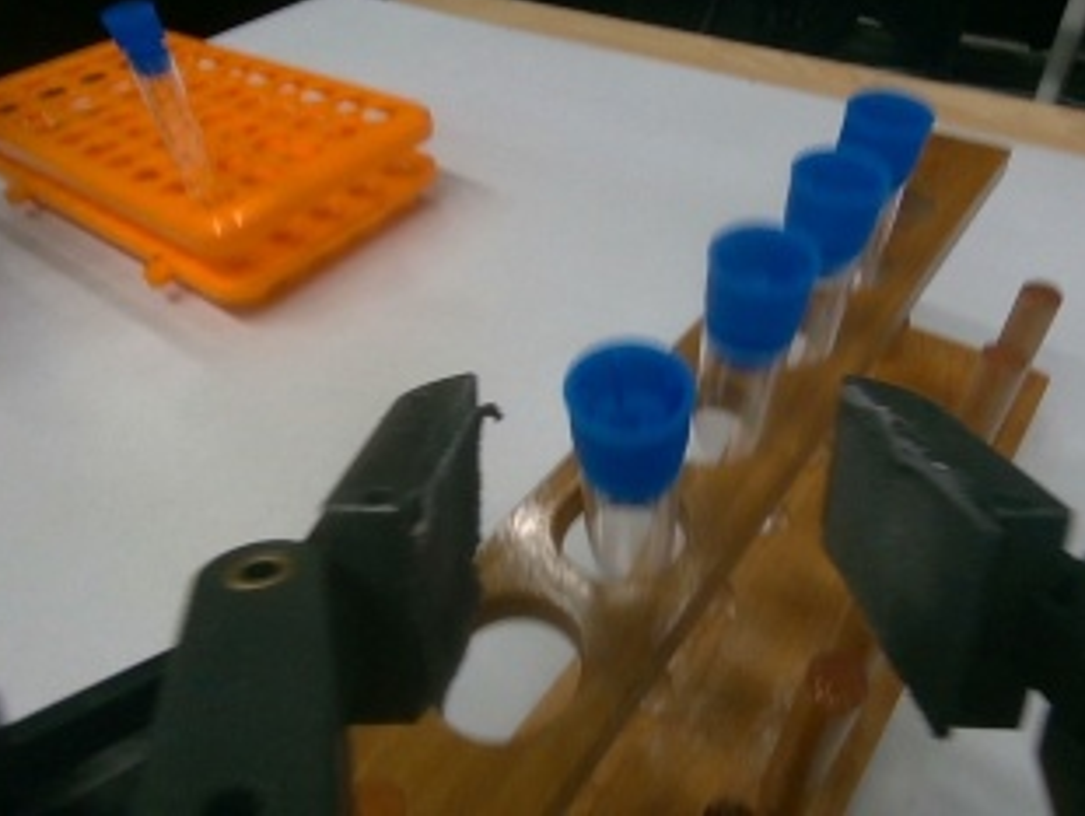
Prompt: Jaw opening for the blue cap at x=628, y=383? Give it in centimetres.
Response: My estimate is 1.3 cm.

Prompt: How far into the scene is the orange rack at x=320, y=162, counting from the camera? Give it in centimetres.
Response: Estimated at 31.3 cm.

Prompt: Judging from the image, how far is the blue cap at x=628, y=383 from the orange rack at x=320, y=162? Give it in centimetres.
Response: Around 27.0 cm.

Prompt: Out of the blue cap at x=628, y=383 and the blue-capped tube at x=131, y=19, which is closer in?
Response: The blue cap, it seems.

